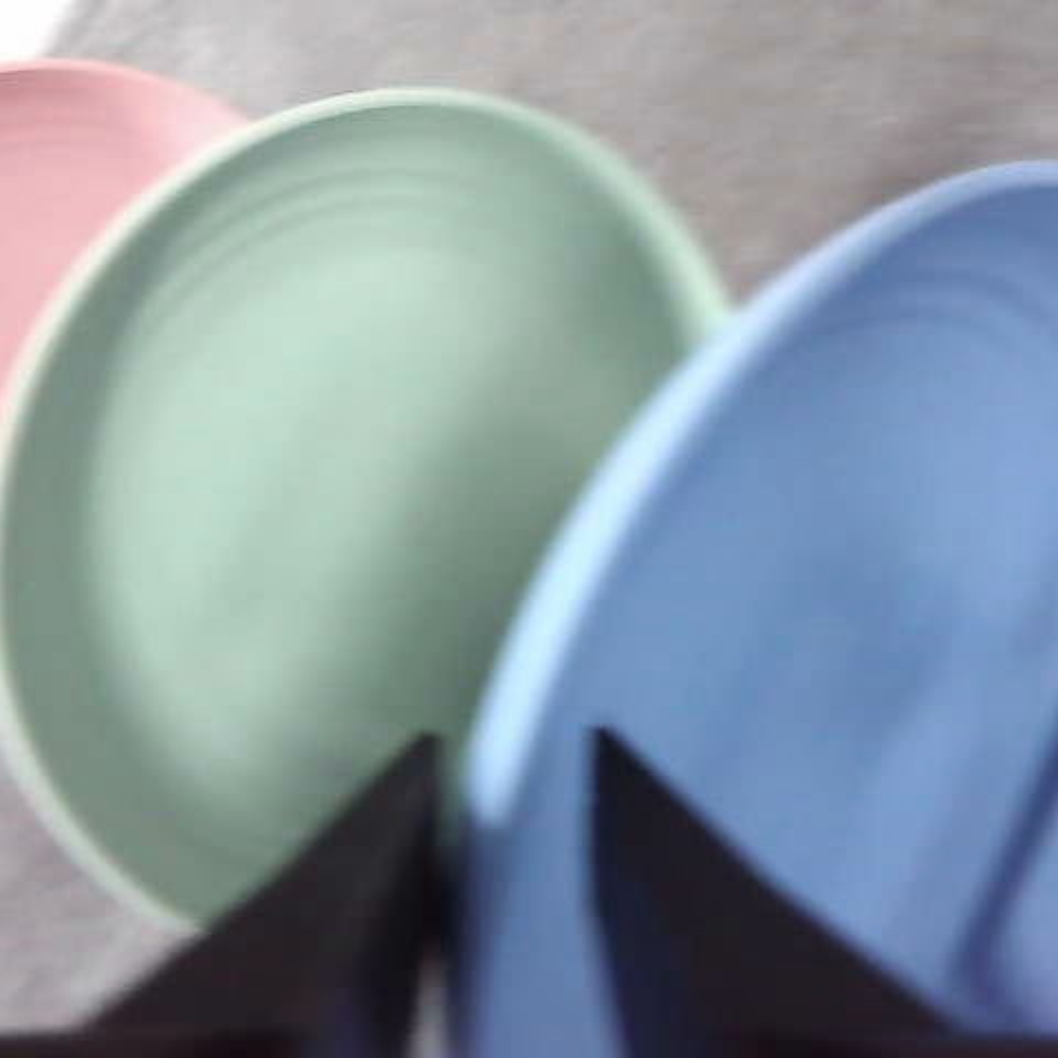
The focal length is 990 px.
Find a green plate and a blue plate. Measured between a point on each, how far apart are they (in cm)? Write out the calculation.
Green plate: at (309, 413), depth ≈ 22.0 cm
Blue plate: at (869, 583), depth ≈ 15.9 cm
Difference across the image ≈ 10.7 cm
Depth difference = 22.0 - 15.9 = 6.1 cm
Total distance = √(difference across the image² + depth difference²) = √(10.7² + 6.1²) = 12.3 cm
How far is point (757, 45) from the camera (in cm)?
37.5
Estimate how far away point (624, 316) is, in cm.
24.9
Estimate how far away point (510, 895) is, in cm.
10.8
